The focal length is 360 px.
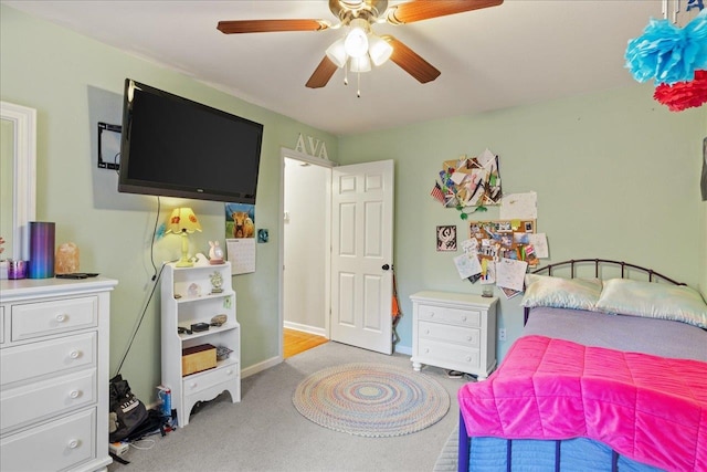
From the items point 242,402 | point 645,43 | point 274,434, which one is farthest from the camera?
point 242,402

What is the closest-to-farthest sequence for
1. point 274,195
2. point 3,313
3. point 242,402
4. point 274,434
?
point 3,313, point 274,434, point 242,402, point 274,195

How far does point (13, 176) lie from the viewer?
6.18 ft

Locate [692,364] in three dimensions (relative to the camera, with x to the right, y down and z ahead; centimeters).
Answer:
(147, 56, 157)

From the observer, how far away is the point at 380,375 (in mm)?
3205

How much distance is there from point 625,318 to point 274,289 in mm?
2734

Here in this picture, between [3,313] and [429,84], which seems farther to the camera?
[429,84]

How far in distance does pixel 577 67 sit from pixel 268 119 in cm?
245

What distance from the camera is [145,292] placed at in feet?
8.14

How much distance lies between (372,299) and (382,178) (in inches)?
50.2

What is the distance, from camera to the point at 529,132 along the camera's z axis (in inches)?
124

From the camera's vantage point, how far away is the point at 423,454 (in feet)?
6.87

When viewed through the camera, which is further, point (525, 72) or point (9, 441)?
point (525, 72)

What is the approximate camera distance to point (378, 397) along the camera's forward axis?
2785 millimetres

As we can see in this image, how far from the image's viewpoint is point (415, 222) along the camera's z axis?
12.4ft

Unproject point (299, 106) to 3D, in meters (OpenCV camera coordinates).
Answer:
(-0.48, -1.16, 3.25)

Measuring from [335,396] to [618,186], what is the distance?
2719mm

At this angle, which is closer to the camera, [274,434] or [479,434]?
[479,434]

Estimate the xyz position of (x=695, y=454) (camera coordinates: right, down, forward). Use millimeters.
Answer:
(947, 606, 1006)

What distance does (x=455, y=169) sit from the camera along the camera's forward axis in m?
3.52

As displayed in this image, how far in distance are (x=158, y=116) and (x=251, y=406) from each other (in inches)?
81.1

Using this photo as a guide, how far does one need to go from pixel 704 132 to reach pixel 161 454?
3.99m

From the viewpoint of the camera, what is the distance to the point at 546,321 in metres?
2.32
